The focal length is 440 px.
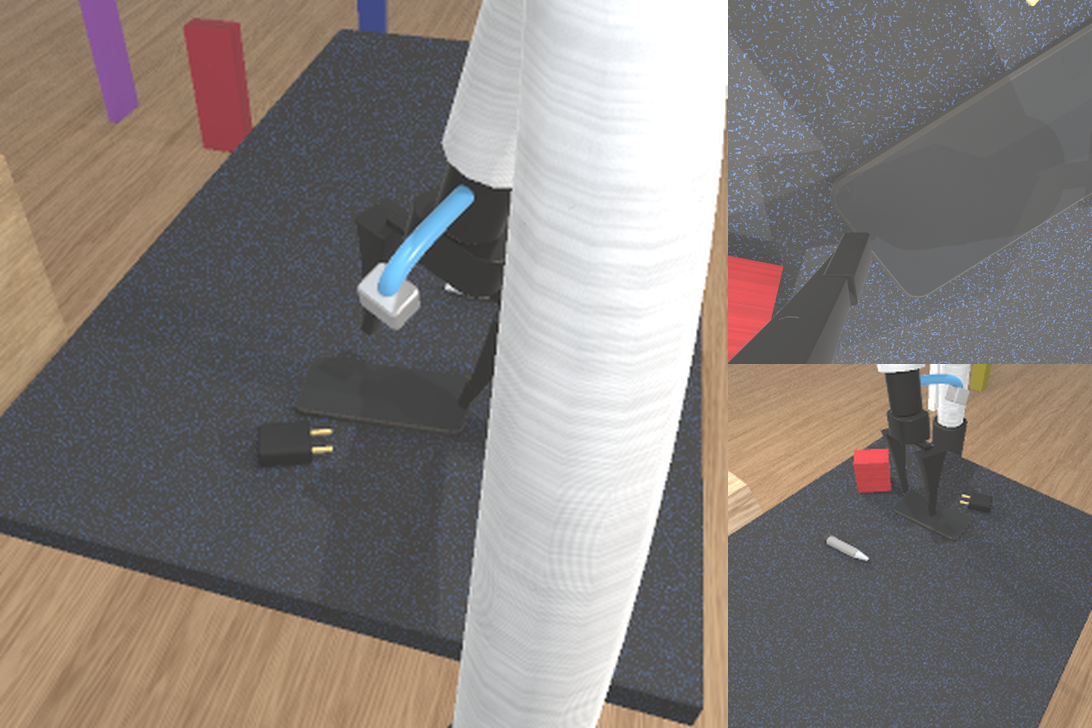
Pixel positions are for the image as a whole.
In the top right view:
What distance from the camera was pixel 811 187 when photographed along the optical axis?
19.0 cm

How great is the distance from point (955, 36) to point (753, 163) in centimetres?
9.4

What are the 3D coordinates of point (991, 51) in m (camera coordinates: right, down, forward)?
(0.033, -0.053, 0.177)

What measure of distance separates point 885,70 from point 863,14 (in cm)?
2.2

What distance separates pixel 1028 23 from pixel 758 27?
102 millimetres

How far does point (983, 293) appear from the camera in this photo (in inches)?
8.80

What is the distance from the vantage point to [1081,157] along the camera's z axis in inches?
7.55

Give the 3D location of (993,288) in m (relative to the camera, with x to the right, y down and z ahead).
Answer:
(0.043, 0.054, 0.223)

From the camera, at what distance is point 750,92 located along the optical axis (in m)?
0.173

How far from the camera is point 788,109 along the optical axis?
0.581 ft

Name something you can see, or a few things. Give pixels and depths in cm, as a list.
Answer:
- phone [1008,155]: 18.7 cm

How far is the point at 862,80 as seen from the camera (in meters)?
0.176

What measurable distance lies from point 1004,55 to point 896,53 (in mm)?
44

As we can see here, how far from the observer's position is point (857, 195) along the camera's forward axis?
185 millimetres

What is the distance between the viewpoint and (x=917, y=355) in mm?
233
